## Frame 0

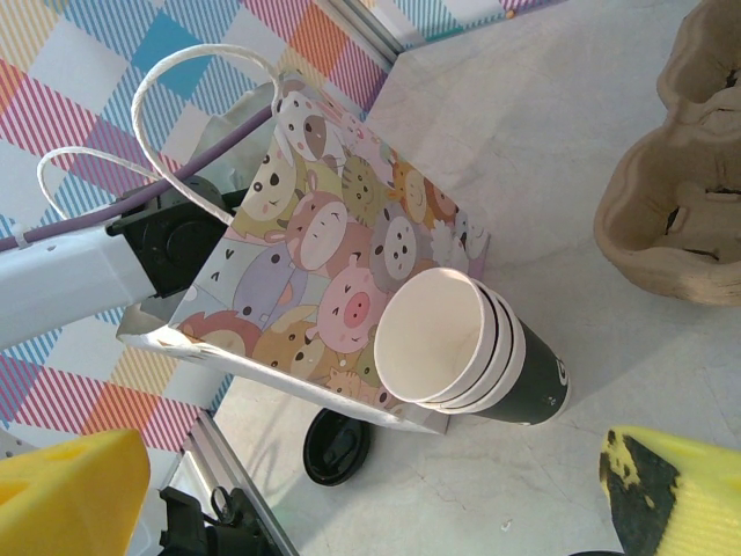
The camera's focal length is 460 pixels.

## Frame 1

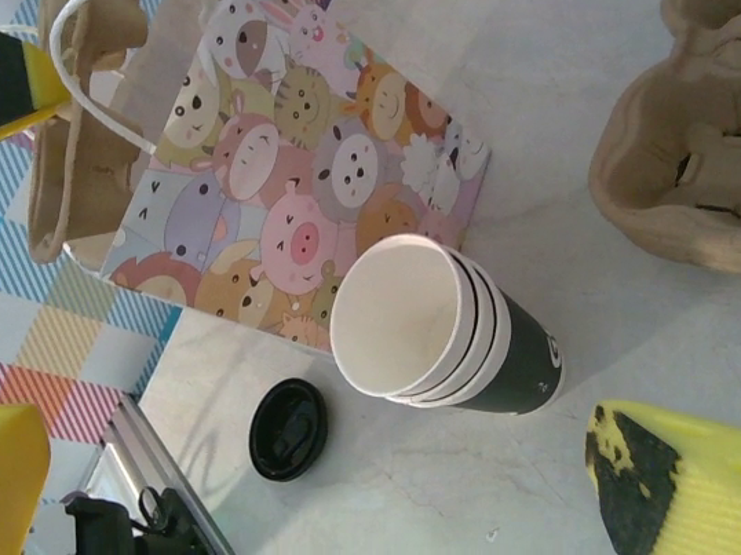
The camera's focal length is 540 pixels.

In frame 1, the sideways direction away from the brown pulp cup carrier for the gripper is left.
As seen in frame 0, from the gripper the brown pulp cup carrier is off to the right.
